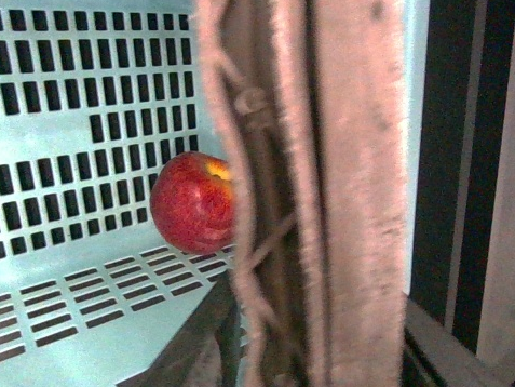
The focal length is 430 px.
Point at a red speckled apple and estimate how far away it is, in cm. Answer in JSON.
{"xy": [193, 203], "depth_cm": 32.5}
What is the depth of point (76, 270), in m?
0.346
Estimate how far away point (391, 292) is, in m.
0.070
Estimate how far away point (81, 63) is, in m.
0.317
